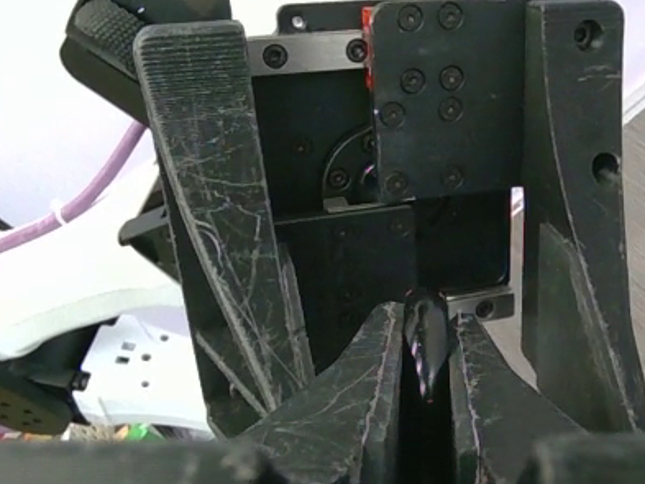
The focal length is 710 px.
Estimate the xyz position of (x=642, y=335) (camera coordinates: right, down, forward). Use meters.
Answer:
(0.259, 0.076, 0.541)

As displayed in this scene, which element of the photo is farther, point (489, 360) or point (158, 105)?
point (158, 105)

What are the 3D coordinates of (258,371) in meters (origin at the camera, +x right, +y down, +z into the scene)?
(-0.012, 0.026, 0.145)

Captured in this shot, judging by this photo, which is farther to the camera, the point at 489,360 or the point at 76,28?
the point at 76,28

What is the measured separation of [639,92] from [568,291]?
2.138ft

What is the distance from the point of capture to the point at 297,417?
91mm

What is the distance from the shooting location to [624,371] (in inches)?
5.61

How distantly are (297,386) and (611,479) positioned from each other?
0.114 metres

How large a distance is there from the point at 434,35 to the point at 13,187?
21.61 inches

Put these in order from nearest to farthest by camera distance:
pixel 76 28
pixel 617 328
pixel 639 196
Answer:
1. pixel 617 328
2. pixel 76 28
3. pixel 639 196

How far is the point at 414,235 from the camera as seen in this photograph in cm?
18.9

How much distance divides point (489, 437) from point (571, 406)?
0.093 m

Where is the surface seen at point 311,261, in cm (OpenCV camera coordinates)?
(-0.2, 0.5, 18.5)

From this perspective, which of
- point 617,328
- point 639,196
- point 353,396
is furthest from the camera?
point 639,196

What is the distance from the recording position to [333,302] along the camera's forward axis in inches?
7.45

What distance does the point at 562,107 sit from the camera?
16.0 cm

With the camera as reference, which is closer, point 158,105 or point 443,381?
point 443,381

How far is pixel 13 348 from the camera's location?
44.2 centimetres

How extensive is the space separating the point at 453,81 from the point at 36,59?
49.9 cm

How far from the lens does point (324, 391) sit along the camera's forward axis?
0.101 metres

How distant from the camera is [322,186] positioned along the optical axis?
0.186 metres

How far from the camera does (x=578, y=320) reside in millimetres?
153
